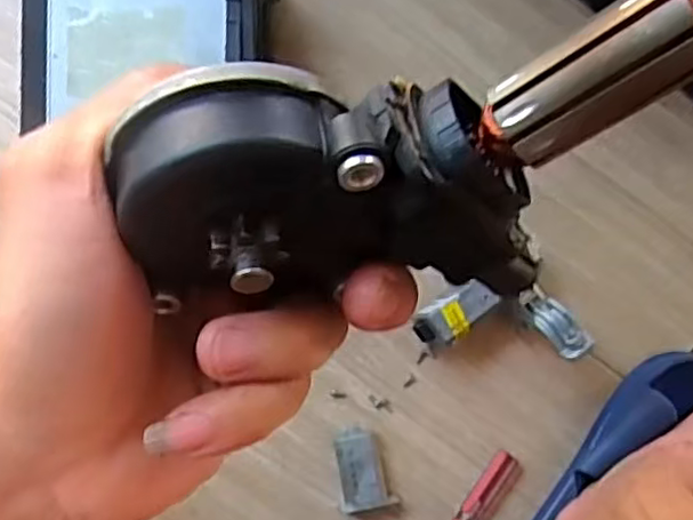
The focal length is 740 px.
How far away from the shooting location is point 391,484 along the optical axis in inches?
26.62

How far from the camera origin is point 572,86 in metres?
0.158

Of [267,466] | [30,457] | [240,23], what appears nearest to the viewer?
[30,457]

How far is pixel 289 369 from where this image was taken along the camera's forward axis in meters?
0.186

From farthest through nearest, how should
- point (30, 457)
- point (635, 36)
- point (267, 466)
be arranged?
point (267, 466), point (30, 457), point (635, 36)

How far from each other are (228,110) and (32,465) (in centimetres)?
9.8

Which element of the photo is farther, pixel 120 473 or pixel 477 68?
pixel 477 68

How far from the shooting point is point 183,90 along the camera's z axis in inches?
6.24

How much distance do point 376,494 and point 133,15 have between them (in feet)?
1.446

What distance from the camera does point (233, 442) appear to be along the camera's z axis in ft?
0.602

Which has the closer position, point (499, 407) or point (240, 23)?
point (240, 23)

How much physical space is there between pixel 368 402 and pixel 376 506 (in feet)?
0.298

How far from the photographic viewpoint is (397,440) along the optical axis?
26.71 inches

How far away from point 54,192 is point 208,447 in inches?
2.78

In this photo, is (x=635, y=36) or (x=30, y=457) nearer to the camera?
(x=635, y=36)

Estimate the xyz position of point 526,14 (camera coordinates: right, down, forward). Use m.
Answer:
(0.165, -0.225, 0.703)

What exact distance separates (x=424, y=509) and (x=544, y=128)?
1.890ft

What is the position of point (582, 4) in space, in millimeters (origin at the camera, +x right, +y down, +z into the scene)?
(210, -227, 685)

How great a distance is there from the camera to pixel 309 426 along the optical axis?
66.9cm

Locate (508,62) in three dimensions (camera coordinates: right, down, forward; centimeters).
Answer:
(14.4, -17.6, 68.1)

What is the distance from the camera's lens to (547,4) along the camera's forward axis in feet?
2.280

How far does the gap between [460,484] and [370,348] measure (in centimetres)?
15.2

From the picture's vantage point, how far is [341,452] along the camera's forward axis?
0.650 m
